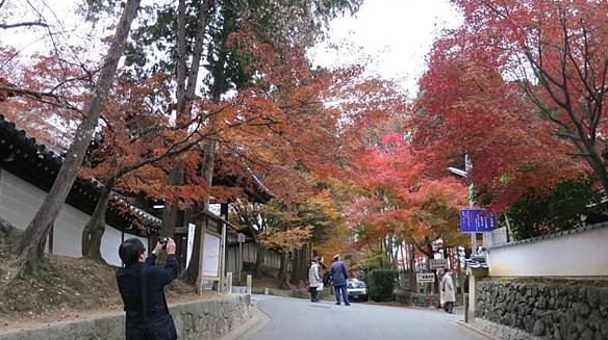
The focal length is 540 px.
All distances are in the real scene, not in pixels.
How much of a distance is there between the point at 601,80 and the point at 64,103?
8.26 meters

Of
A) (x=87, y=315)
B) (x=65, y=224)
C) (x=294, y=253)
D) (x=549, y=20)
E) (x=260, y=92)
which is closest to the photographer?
(x=87, y=315)

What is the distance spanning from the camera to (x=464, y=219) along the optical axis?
634 inches

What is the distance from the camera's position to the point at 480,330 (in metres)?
13.9

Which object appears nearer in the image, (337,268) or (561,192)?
(561,192)

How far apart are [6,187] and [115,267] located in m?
3.15

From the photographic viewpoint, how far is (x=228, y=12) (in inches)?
549

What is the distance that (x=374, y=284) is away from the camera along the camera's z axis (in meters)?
35.8

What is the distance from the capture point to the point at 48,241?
41.3 feet

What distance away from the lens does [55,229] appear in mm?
13318

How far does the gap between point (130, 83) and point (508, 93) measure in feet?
25.2

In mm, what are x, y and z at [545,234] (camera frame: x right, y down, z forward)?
(5261, 1409, 11863)

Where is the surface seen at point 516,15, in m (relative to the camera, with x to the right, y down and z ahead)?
(3.38, -2.46, 8.63)

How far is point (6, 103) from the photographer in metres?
12.0

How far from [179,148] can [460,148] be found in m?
5.14

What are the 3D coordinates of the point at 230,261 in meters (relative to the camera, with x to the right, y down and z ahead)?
(-4.76, 5.94, 35.22)

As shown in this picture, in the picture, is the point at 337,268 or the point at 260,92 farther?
the point at 337,268

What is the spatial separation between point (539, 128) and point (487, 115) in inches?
32.1

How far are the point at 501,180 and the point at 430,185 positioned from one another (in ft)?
39.8

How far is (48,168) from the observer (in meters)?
11.6

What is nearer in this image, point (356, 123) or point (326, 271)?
point (356, 123)

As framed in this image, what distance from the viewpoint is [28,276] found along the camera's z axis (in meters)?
7.17

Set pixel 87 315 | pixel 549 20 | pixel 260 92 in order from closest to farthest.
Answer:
pixel 87 315 < pixel 549 20 < pixel 260 92
